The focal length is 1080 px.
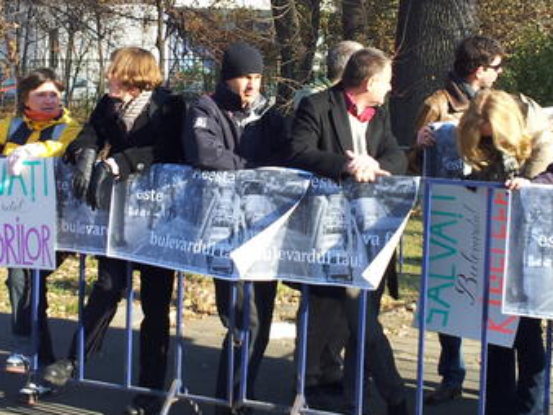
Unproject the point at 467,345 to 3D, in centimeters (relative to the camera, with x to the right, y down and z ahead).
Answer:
(122, 87, 693)

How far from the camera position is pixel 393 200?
480 centimetres

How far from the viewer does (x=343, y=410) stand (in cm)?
545

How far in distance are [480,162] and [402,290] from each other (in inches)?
141

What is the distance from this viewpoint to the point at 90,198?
5.25 metres

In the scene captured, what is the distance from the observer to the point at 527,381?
16.8 feet

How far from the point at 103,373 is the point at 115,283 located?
948 mm

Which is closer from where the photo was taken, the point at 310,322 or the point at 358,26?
the point at 310,322

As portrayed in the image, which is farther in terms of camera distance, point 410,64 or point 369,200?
point 410,64

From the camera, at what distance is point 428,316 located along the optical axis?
497cm

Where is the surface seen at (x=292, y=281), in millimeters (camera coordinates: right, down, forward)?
(77, 342, 5052)

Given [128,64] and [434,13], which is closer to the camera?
[128,64]

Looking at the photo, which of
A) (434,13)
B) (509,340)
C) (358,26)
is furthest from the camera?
(358,26)

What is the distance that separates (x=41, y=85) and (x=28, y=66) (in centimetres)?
1979

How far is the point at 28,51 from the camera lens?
82.6 ft

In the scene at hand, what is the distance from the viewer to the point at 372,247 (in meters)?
4.84

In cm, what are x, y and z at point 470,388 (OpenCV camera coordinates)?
(109, 101, 612)

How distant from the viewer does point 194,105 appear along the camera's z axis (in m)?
5.21

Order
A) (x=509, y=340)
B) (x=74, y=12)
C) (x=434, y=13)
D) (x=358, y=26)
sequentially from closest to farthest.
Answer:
1. (x=509, y=340)
2. (x=434, y=13)
3. (x=358, y=26)
4. (x=74, y=12)

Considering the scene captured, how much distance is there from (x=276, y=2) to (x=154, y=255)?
1028 cm

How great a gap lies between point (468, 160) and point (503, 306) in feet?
2.49

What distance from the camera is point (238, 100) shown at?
5.35m

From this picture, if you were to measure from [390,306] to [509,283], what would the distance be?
3.56 meters
